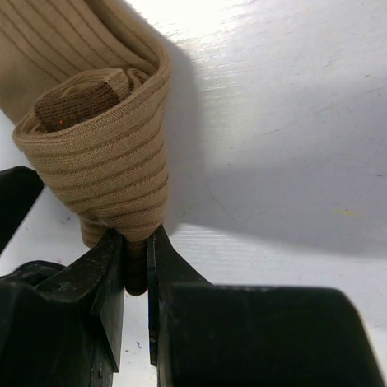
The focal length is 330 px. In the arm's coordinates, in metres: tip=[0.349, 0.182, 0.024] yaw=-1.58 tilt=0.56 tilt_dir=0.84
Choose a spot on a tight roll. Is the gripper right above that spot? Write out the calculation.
Tight roll: pixel (97, 156)
Where the gripper would land: (151, 212)
Gap right in the picture ≈ -0.001 m
Gap up in the picture ≈ 0.045 m
Picture right, in the arm's axes = (cos(yaw), sin(yaw)) = (cos(-1.58), sin(-1.58)) = (-0.009, -1.000)
Picture up, in the arm's axes = (-sin(yaw), cos(yaw)) = (1.000, -0.009)
Move = gap right · picture right + gap up · picture up = -0.001 · (-0.009, -1.000) + 0.045 · (1.000, -0.009) = (0.045, 0.001) m
Target = tip + move = (0.349, 0.182) + (0.045, 0.001) = (0.394, 0.183) m
Length of the move = √(0.045² + 0.001²) = 0.045 m
Lined up (within 0.02 m)? 0.045 ≥ 0.02, so no
